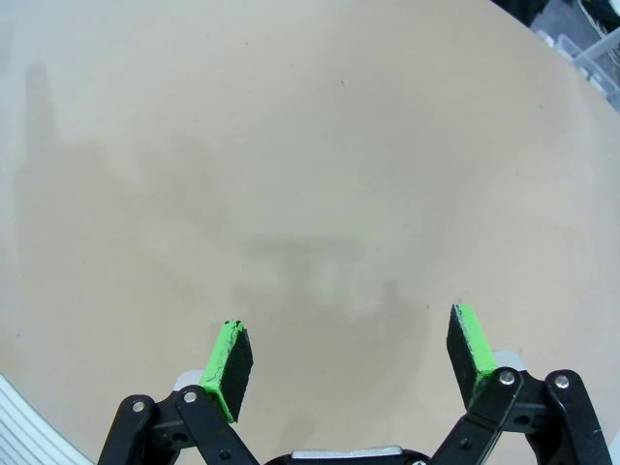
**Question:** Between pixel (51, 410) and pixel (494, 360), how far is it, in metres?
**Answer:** Straight line: 0.34 m.

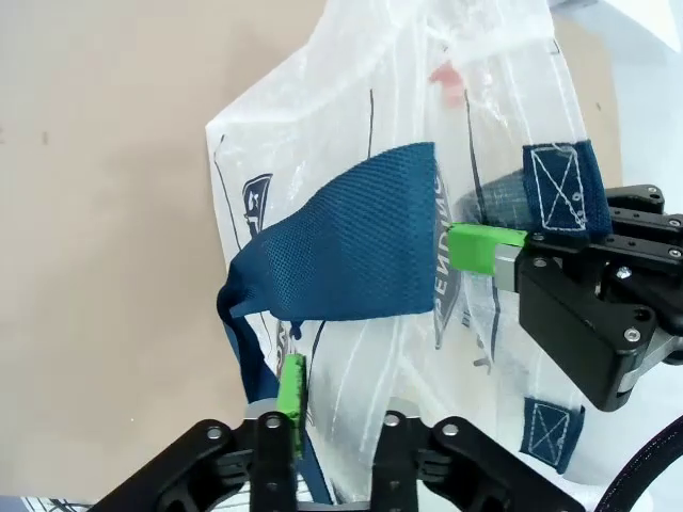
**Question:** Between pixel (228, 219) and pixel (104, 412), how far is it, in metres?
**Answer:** Straight line: 0.25 m.

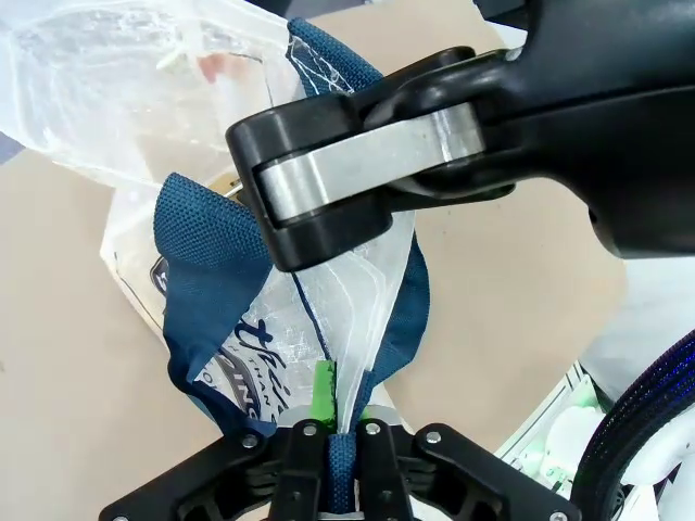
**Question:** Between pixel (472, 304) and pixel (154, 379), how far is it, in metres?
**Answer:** Straight line: 0.36 m.

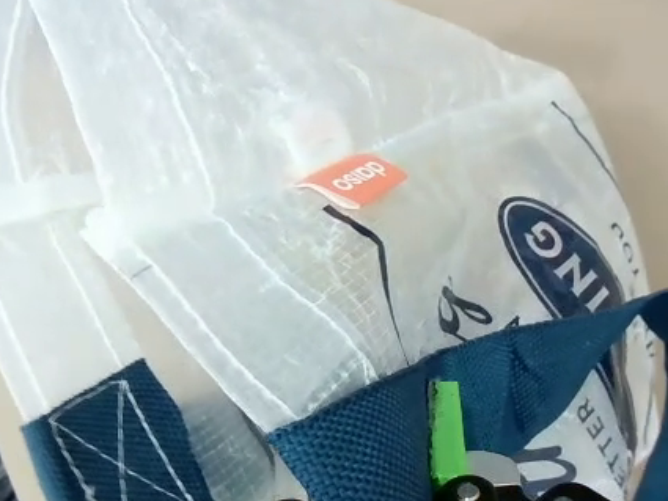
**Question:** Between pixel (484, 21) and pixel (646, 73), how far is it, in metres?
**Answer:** Straight line: 0.10 m.

